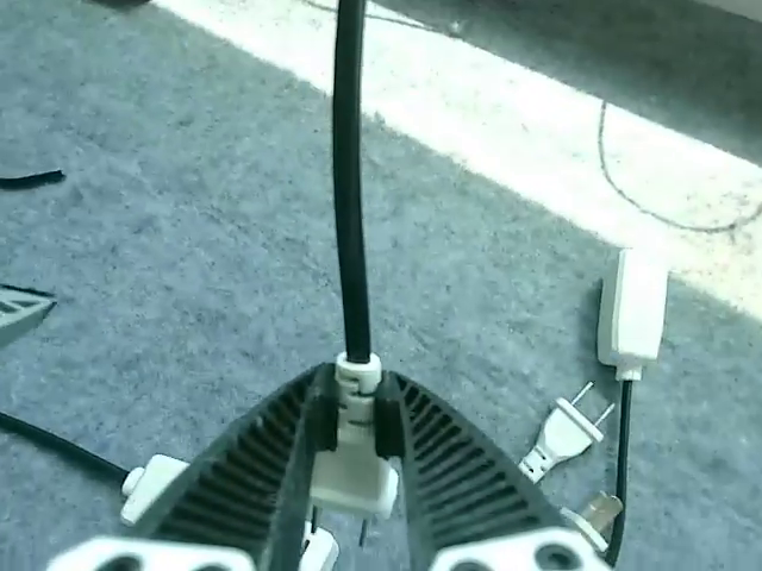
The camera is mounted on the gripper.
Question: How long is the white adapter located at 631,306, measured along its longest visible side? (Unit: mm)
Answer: 57

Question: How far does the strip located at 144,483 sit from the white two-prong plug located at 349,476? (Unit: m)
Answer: 0.120

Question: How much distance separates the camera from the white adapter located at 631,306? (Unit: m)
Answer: 0.229

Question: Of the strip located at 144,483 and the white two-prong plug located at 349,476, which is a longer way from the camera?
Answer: strip

